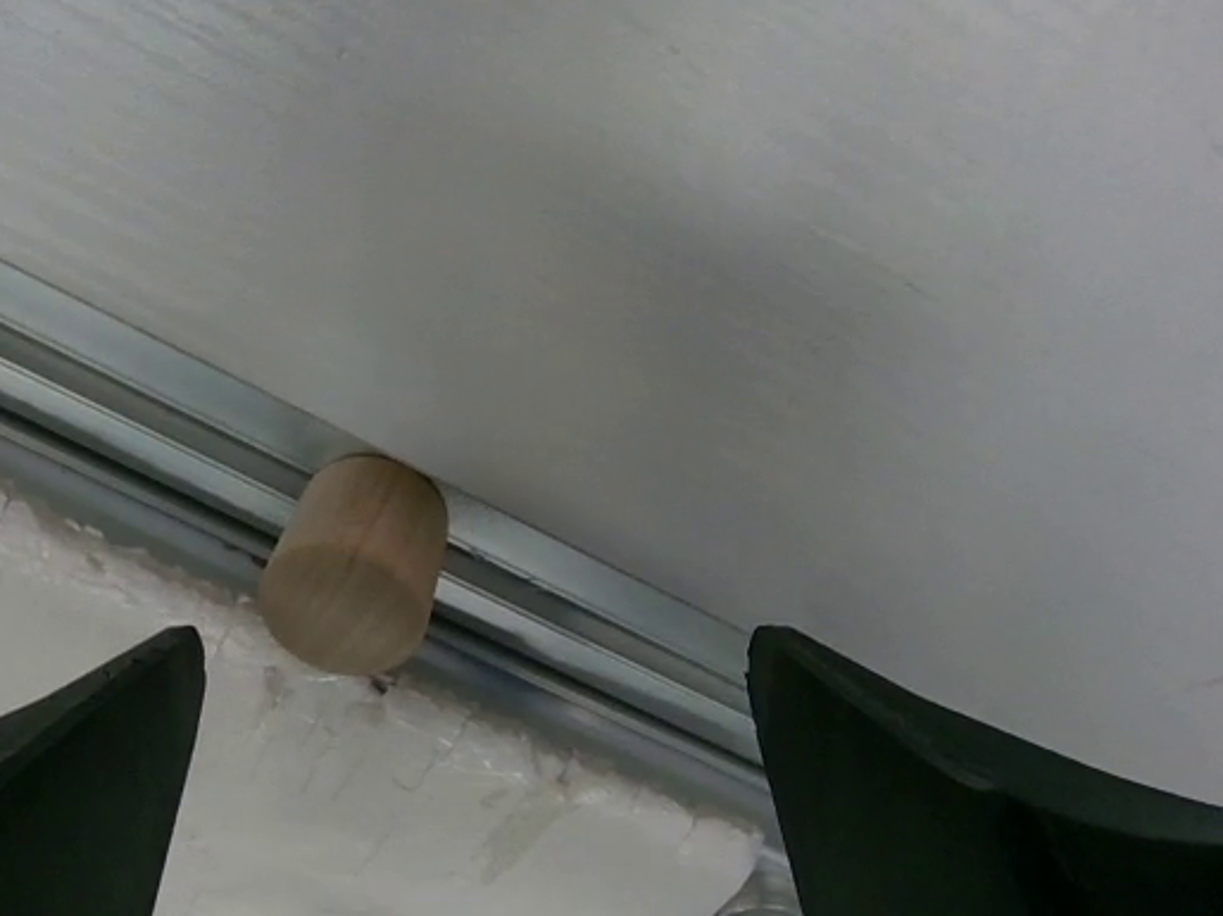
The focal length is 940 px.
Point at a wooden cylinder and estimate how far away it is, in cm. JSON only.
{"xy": [346, 586], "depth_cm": 14.0}
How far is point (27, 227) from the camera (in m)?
0.134
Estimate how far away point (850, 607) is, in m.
0.150
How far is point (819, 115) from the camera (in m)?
0.112
